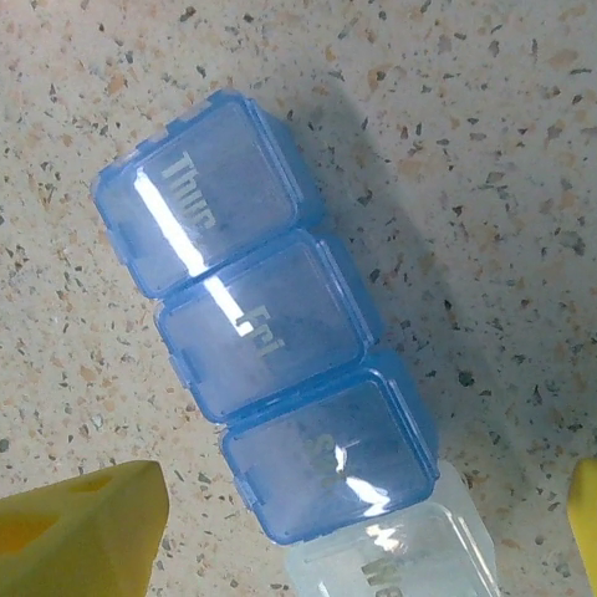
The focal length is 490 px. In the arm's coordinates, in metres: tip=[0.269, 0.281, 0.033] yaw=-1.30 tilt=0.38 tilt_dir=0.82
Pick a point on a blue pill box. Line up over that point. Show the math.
Blue pill box: at (270, 336)
Spot straight below the gripper: (367, 480)
Offset right in the image: about -0.019 m
Offset up in the image: about 0.028 m
Image right, in the arm's axes = (cos(yaw), sin(yaw)) = (cos(-1.30), sin(-1.30)) = (0.267, -0.964)
Image up, in the arm's axes = (-sin(yaw), cos(yaw)) = (0.964, 0.267)
Move = offset right * image right + offset up * image up = -0.019 * (0.267, -0.964) + 0.028 * (0.964, 0.267) = (0.022, 0.026) m
Goal = tip + move = (0.269, 0.281) + (0.022, 0.026) = (0.291, 0.307) m
Length of the move = sqrt(0.022^2 + 0.026^2) = 0.034 m
Lined up before the move (within 0.02 m)? 0.034 >= 0.02, so no
